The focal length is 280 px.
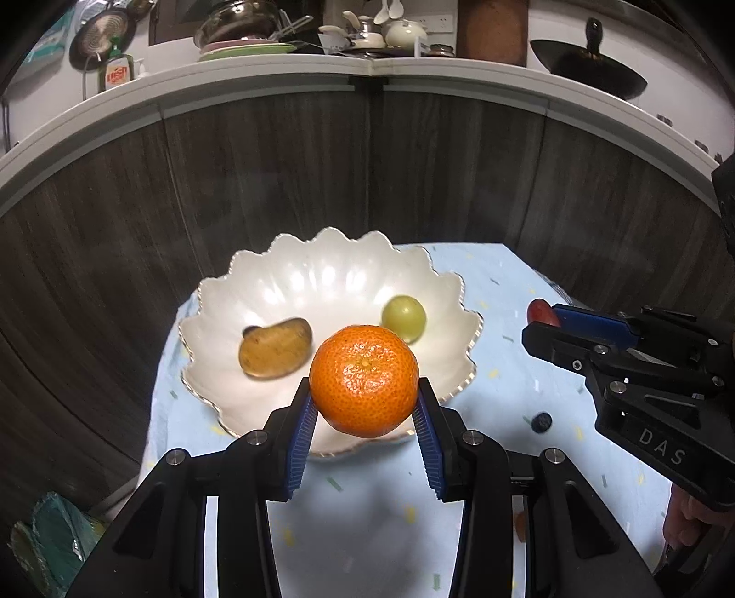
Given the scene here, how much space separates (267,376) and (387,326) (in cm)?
12.8

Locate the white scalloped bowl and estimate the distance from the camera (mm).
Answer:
(322, 272), 355 mm

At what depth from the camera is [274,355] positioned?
9.53 inches

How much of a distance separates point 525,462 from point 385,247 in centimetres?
30.7

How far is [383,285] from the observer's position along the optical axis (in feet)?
1.146

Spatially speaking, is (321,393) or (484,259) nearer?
(321,393)

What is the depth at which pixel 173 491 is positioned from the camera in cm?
5.0

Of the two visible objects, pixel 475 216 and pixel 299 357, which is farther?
pixel 475 216

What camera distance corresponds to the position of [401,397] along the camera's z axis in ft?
0.319

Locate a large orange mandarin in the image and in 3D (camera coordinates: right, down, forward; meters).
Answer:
(364,380), at (0.001, 0.023, 0.095)

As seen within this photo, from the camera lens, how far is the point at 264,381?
26.0 cm

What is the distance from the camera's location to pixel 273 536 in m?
0.159

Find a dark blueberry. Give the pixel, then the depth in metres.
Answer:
[542, 422], 0.218 metres

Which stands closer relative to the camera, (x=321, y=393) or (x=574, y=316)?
(x=321, y=393)

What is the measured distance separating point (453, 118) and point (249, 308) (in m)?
0.480

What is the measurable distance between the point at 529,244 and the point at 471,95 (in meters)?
0.299

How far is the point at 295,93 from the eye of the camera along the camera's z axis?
38.2cm

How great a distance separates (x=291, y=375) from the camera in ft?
0.876

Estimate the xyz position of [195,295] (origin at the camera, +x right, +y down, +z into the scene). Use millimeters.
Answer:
(-244, -27, 359)

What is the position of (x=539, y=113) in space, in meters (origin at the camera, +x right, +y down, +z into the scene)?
(0.288, -0.326, 0.306)
